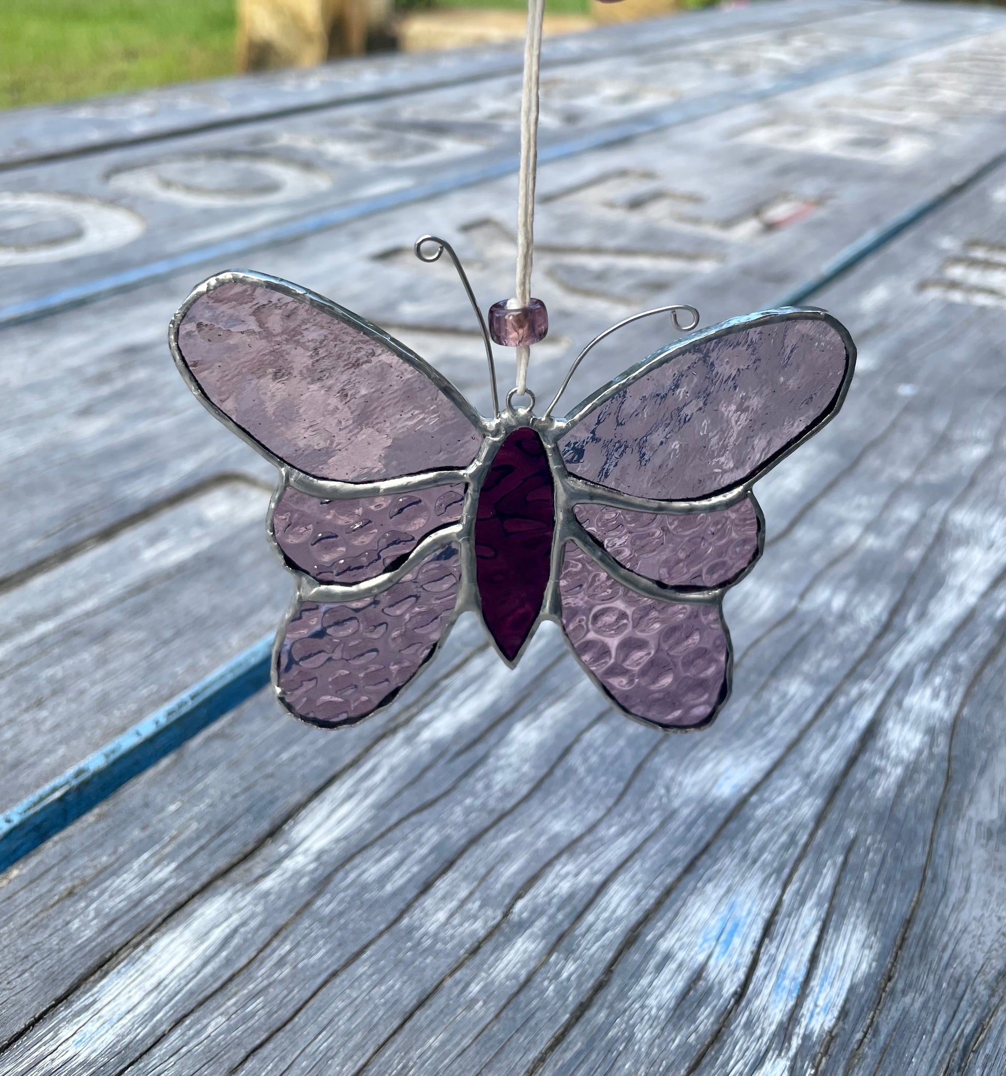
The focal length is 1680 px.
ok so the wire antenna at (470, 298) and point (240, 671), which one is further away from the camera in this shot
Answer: Point (240, 671).
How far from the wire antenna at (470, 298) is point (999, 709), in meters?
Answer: 0.152 meters.
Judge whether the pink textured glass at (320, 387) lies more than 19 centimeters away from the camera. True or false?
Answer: True.
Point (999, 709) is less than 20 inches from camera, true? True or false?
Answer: True.
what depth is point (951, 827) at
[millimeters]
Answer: 318 millimeters.
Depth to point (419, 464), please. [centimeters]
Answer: 27.4 centimeters.
